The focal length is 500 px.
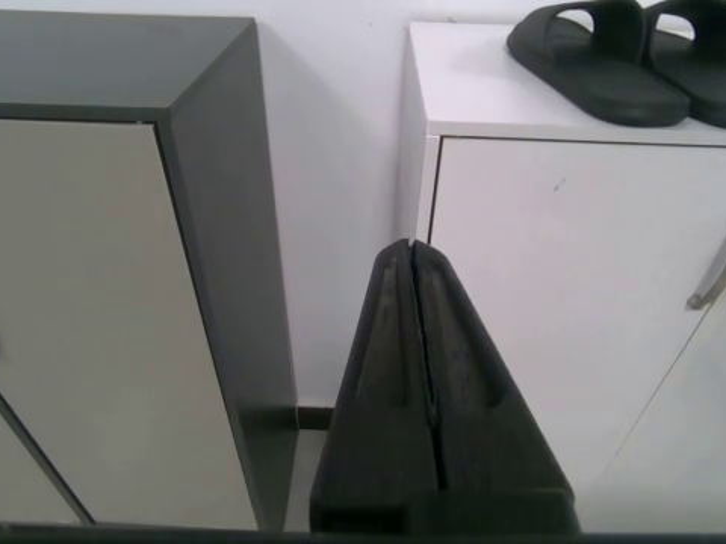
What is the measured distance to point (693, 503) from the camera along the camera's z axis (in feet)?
2.244

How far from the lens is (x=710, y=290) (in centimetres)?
40.1

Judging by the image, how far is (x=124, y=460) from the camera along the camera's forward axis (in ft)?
2.010

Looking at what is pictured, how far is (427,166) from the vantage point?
1.134 ft

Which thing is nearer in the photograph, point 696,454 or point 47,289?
point 47,289

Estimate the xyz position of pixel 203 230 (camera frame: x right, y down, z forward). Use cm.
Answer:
(-13.0, -3.4, 40.8)

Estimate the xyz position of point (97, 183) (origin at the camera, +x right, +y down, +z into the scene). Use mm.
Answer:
(-192, -64, 361)

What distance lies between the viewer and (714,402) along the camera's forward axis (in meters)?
0.528

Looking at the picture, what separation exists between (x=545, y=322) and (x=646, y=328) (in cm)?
9.6

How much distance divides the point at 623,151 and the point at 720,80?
3.80 inches

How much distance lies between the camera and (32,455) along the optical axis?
60.4 cm

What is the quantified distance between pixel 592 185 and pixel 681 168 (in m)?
0.060

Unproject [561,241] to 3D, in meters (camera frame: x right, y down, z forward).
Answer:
(0.155, -0.024, 0.385)

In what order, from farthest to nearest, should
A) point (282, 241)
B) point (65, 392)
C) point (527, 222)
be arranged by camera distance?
1. point (282, 241)
2. point (65, 392)
3. point (527, 222)

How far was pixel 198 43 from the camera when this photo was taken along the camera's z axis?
0.456 meters

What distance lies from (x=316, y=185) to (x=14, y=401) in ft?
1.403

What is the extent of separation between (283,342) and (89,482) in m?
0.322

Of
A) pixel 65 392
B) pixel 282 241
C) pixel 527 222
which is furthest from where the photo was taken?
pixel 282 241

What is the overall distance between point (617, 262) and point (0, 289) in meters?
0.520

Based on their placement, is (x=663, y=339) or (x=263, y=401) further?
(x=263, y=401)

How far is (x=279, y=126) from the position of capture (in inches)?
24.50

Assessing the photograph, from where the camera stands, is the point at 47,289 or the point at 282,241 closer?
the point at 47,289

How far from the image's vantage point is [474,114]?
334 millimetres
